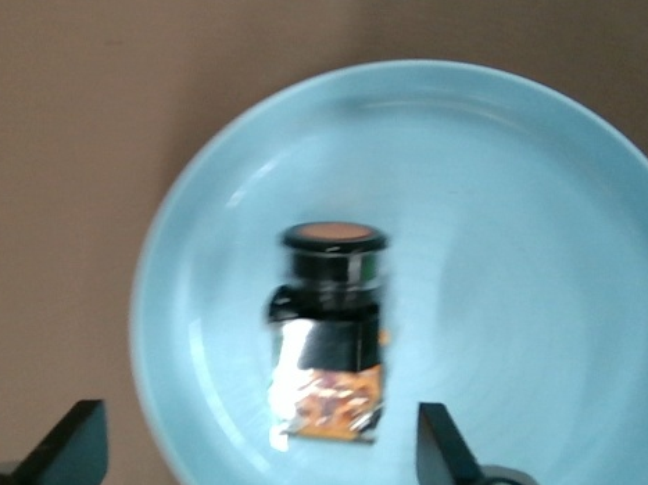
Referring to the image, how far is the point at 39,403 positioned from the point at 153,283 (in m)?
0.084

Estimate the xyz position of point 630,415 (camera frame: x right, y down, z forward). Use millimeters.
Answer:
(101, 57, 182)

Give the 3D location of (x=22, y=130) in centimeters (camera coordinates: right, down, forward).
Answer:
(-11.4, -4.2, 19.6)

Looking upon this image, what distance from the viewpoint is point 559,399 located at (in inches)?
7.35

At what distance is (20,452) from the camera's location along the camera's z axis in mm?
221

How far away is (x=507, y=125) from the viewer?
168 mm

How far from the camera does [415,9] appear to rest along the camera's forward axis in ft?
0.576

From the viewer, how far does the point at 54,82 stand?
191 millimetres

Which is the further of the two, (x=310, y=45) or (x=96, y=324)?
(x=96, y=324)

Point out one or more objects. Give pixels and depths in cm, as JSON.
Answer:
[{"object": "orange switch", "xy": [330, 329], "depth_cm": 16.6}]

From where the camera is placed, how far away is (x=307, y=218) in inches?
7.19

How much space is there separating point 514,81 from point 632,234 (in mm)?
61

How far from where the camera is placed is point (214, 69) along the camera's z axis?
0.608 feet

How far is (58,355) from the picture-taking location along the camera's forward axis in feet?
0.692

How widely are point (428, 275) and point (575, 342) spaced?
53 millimetres

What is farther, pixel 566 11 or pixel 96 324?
pixel 96 324
